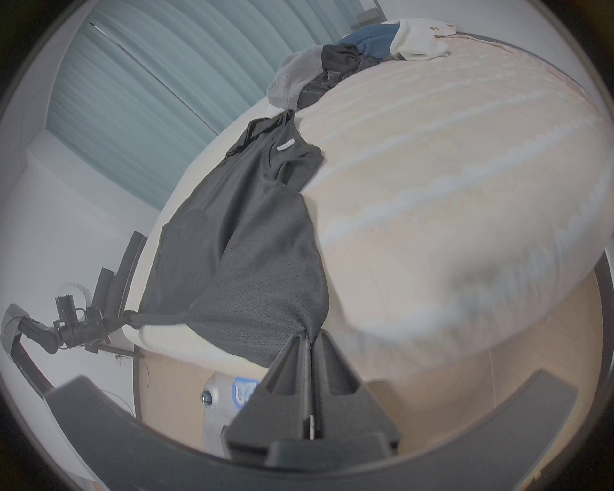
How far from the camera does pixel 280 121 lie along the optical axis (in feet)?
0.960

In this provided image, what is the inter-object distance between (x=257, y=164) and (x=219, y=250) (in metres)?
0.150

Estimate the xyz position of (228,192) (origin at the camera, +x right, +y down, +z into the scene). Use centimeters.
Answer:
(-13.3, -9.1, 26.2)

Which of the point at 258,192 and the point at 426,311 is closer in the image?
the point at 426,311

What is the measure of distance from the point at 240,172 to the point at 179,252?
20.0 centimetres

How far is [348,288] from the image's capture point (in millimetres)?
102

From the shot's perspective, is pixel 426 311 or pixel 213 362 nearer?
pixel 426 311

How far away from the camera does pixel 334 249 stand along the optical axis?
11.9 centimetres

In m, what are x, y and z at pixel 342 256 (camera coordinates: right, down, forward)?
(0.025, 0.007, 0.113)

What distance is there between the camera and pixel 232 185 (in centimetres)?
27.0

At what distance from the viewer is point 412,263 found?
88mm

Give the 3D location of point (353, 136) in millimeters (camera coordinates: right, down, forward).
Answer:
(55, -127, 169)

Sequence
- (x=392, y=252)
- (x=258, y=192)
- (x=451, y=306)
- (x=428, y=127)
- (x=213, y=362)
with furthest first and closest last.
(x=258, y=192), (x=213, y=362), (x=428, y=127), (x=392, y=252), (x=451, y=306)

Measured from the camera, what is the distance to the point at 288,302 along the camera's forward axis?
0.353ft

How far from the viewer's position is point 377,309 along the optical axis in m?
0.088

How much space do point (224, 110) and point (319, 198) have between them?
67.91 inches

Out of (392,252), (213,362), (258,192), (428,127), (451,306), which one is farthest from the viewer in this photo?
(258,192)

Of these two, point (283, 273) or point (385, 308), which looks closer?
point (385, 308)

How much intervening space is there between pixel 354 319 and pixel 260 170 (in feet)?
0.773

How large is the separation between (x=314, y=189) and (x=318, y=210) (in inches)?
1.24

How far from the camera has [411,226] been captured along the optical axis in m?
0.096

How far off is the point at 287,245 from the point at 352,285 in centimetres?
6.1

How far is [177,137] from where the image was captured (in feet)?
4.104
